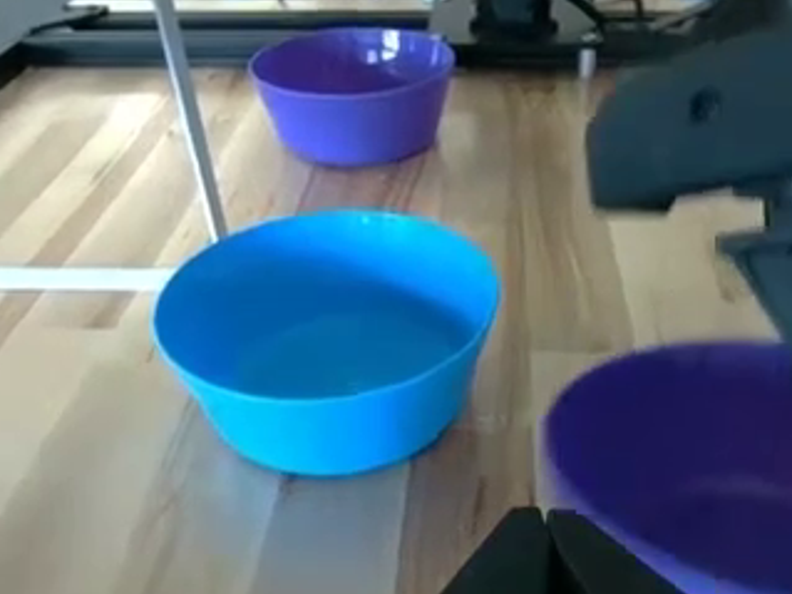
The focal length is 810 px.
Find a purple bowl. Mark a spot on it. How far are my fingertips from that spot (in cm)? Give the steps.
Where the fingertips would meet: pixel (557, 553), depth: about 11.0 cm
Purple bowl: pixel (331, 65), depth: about 51.0 cm
Forward = object depth - fingertip depth = 51.0 - 11.0 = 40.0 cm
Right of the fingertips: about -10.6 cm
Down from the fingertips: about -24.0 cm
Straight-line distance = sqrt(forward^2 + right^2 + down^2) = sqrt(40.0^2 + (-10.6)^2 + (-24.0)^2) = 47.8 cm
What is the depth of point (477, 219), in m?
0.42
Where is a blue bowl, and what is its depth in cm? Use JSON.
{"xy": [324, 314], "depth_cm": 34.2}
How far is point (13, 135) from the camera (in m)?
0.50
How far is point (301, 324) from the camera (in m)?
0.34
